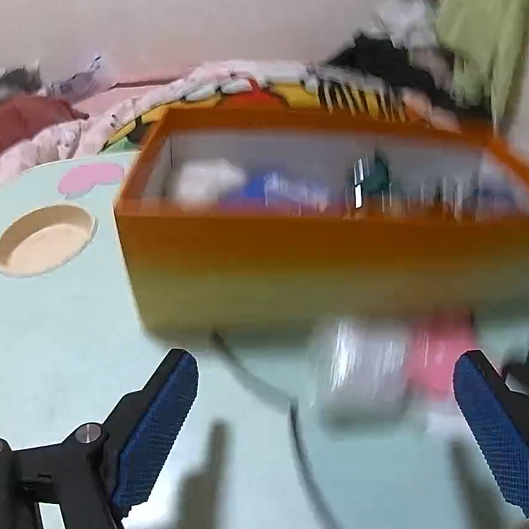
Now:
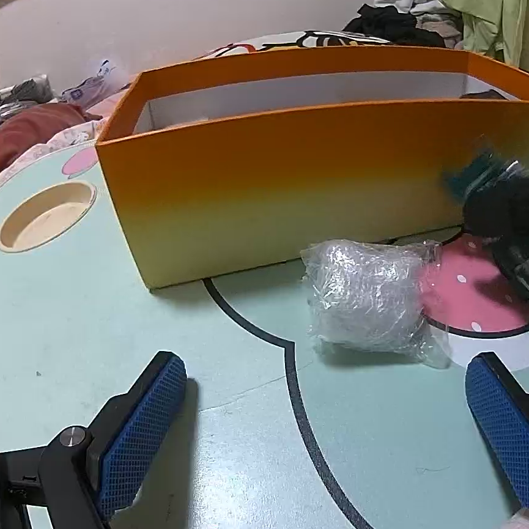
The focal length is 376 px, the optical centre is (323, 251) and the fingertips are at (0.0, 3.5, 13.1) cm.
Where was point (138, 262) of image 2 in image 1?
[140, 302]
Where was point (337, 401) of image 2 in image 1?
[336, 459]
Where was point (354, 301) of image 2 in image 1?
[359, 380]
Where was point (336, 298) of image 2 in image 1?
[344, 377]
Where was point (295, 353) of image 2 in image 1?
[299, 411]
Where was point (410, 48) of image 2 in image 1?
[416, 115]
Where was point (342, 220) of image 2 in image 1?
[345, 298]
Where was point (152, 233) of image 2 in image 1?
[160, 288]
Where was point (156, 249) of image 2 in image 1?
[163, 299]
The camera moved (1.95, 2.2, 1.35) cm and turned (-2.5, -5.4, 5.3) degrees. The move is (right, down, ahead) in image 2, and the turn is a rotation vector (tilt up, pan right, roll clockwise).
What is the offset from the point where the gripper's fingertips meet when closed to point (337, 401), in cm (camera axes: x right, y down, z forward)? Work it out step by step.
In image 1: (336, 459)
Lens distortion: large, but it has little effect on this depth
Corrected for the turn = (336, 459) rotated by (2.5, 5.4, -5.3) degrees = (389, 436)
Parallax in x = 389 − 337 = 52 px
Pixels from centre = 389 − 323 = 66 px
Depth = (focal length × move right − pixels from centre × move ahead) ÷ parallax = (376 × 1.95 − 66 × 1.35) ÷ 52 = (733.2 − 89.1) ÷ 52 = 644.1 ÷ 52 = 12.4 cm
Right of the camera ≈ 0.5 cm
Down from the camera ≈ 5.2 cm
From the fingertips = (right, down, depth) − fingertips = (0.5, 5.2, 12.4) − (0.0, 3.5, 13.1) = (0.5, 1.7, -0.7) cm
Between the fingers? maybe
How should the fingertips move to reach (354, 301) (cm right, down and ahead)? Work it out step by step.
In image 1: (359, 380)
Lens distortion: too large to triangulate
Depth ≈ 11.9 cm
Right of the camera = (x − centre x) × depth ÷ focal length = (354 − 323) × 11.9 ÷ 376 = 1.0 cm
Down from the camera = (y − centre y) × depth ÷ focal length = (301 − 251) × 11.9 ÷ 376 = 1.6 cm
From the fingertips = (right, down, depth) − fingertips = (1.0, 1.6, 11.9) − (0.0, 3.5, 13.1) = (1.0, -1.9, -1.2) cm
Between the fingers? no
